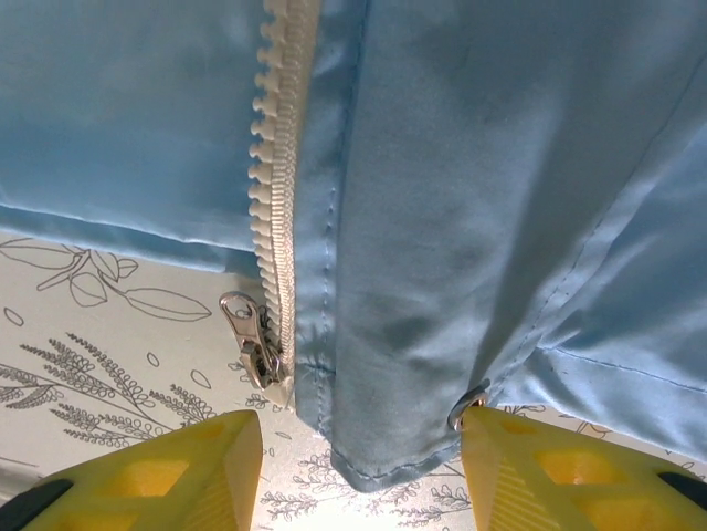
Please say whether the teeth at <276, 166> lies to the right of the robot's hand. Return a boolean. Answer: false
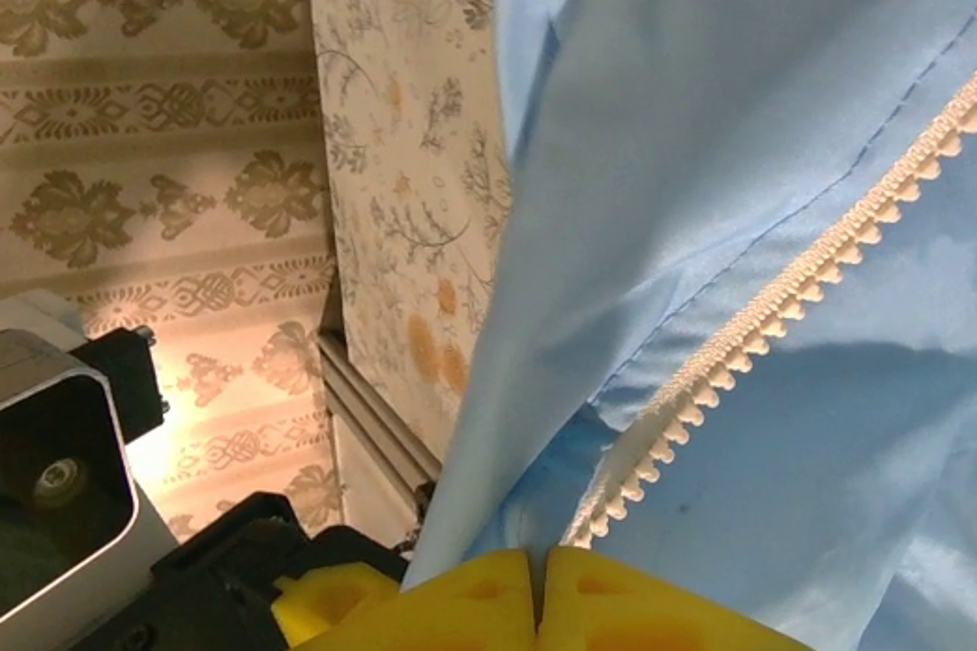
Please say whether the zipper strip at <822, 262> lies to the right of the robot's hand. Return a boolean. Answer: true
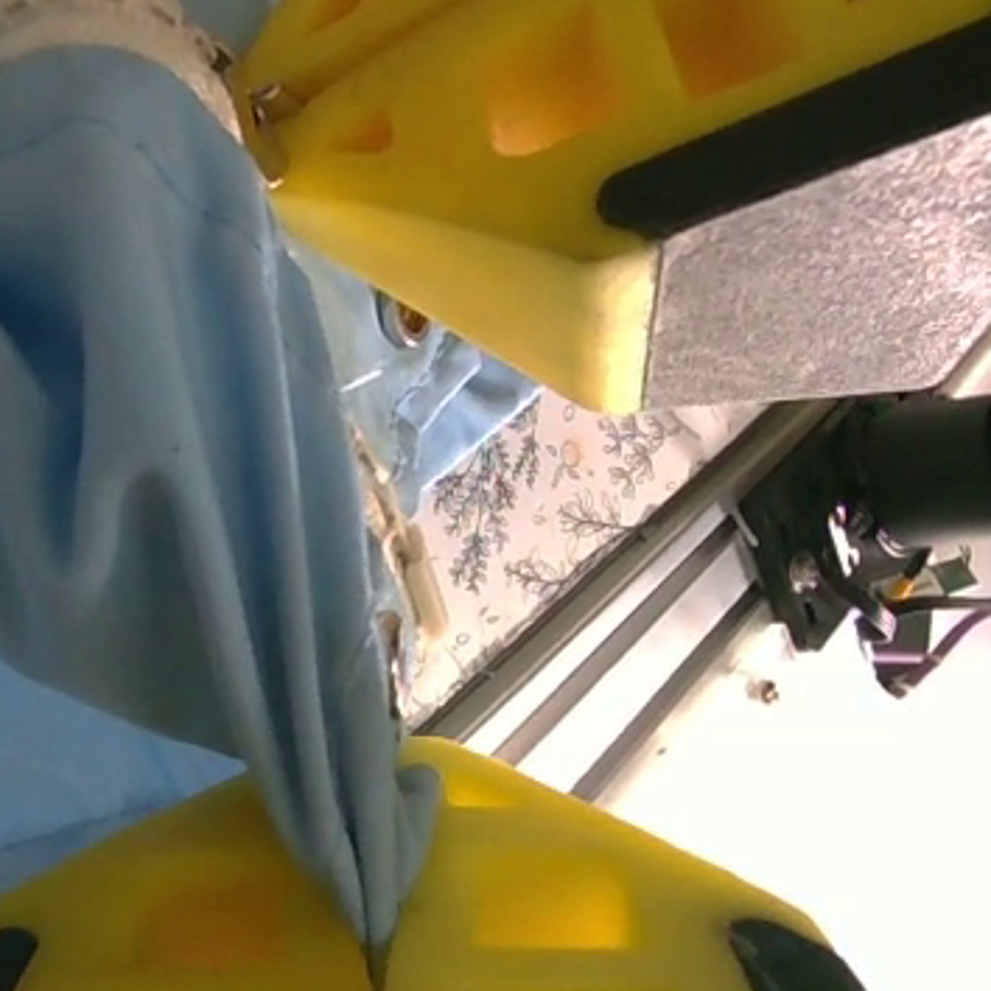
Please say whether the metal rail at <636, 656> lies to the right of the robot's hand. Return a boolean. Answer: true
